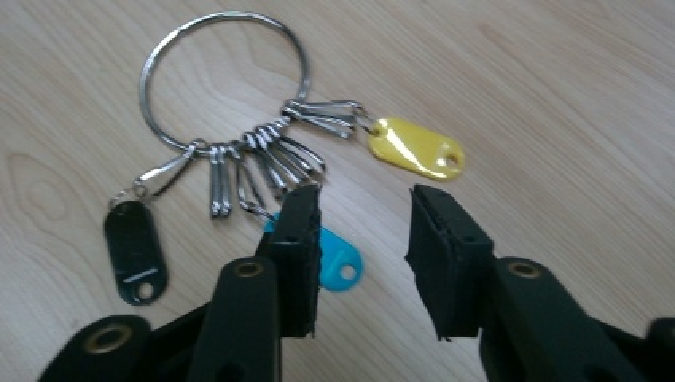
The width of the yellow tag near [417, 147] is 2 cm.
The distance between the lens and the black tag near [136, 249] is 15 cm.
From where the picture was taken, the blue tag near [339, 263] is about 15 cm away.
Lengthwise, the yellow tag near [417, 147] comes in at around 5 cm.
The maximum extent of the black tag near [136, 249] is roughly 5 cm.
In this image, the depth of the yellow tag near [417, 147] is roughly 17 cm.
